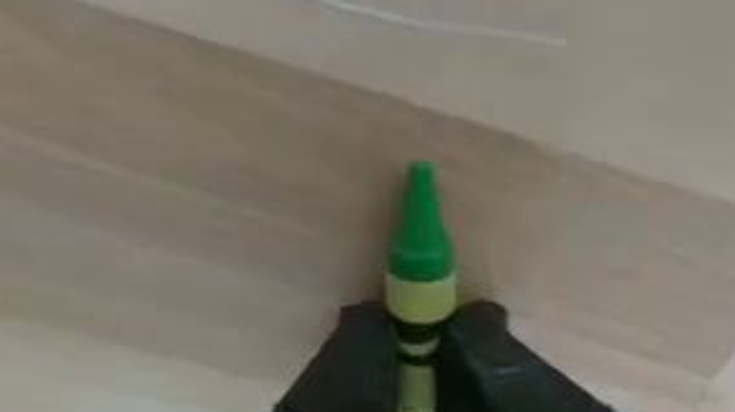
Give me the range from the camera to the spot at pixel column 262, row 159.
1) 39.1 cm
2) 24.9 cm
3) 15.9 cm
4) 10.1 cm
4) 10.1 cm
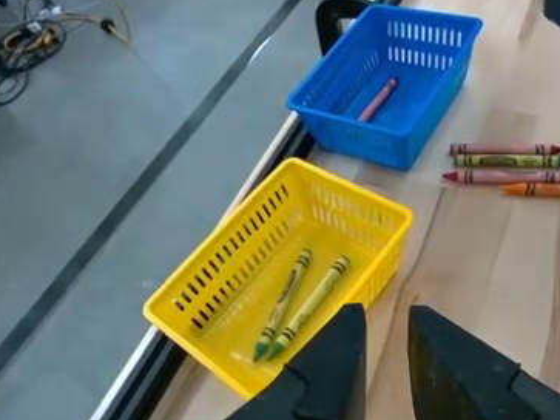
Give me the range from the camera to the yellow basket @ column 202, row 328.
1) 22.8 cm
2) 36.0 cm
2) 36.0 cm
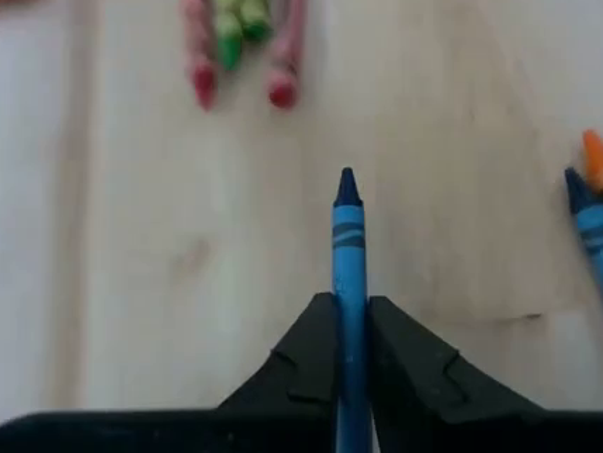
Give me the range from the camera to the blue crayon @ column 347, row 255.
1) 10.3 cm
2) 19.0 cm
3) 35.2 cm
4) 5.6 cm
1) 10.3 cm
